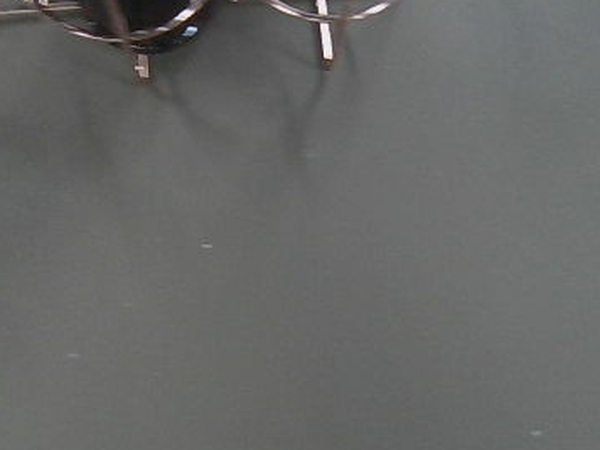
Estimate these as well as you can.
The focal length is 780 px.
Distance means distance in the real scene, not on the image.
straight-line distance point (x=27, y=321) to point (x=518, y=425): 0.225 m.
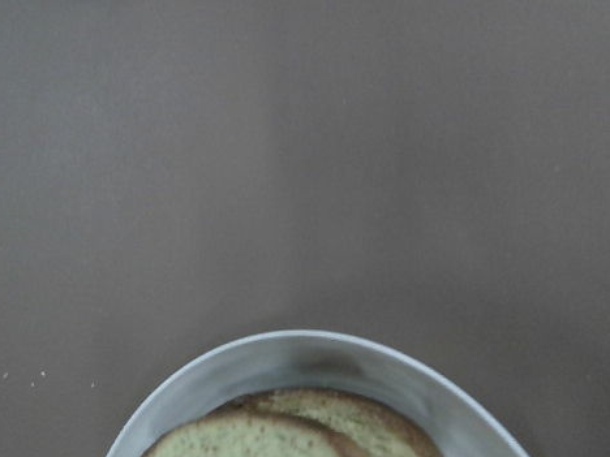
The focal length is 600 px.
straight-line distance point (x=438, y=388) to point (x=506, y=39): 0.135 m.
